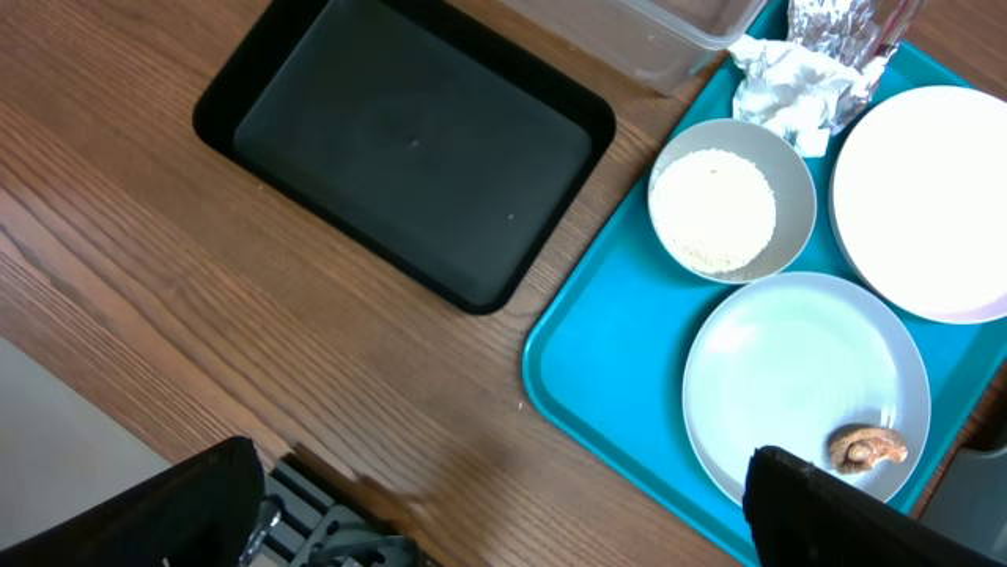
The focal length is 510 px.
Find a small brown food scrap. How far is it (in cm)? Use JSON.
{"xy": [861, 446], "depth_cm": 37.3}
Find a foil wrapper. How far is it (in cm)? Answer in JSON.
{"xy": [812, 73], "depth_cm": 37.4}
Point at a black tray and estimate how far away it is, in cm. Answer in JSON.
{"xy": [414, 128], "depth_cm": 40.9}
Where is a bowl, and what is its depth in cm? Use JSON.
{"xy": [735, 136], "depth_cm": 38.0}
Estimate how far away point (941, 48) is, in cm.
42.7
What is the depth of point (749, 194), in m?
0.393
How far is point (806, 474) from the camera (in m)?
0.079
